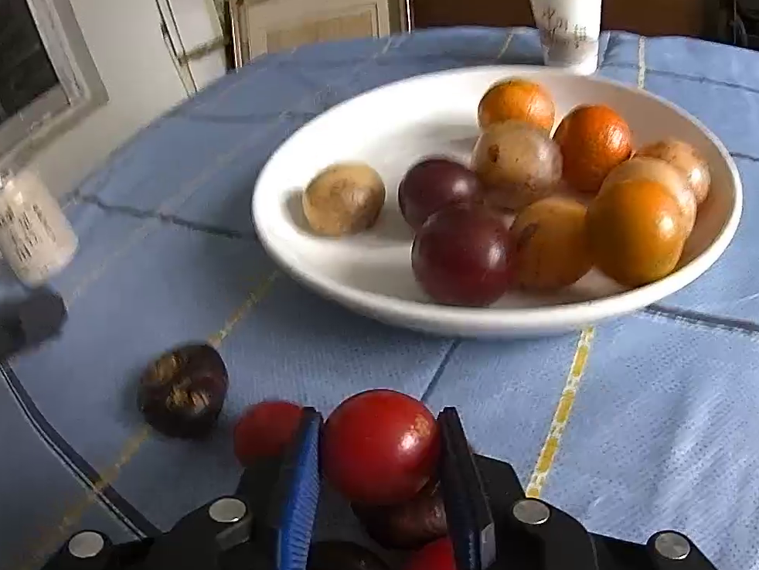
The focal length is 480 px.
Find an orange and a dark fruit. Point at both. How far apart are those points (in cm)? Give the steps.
Orange: pixel (594, 138), depth ~ 20.7 cm
Dark fruit: pixel (461, 250), depth ~ 16.5 cm
Gap in the image plane ~ 9.8 cm
Depth gap = 20.7 - 16.5 = 4.2 cm
Straight-line distance = sqrt(gap in the image plane**2 + depth gap**2) = sqrt(9.8**2 + 4.2**2) = 10.7 cm
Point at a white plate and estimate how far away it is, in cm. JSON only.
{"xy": [406, 121], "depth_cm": 32.1}
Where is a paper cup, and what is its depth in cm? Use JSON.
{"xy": [564, 6], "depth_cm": 34.3}
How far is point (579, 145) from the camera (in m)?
0.212
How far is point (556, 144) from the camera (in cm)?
22.5
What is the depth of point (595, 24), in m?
0.355
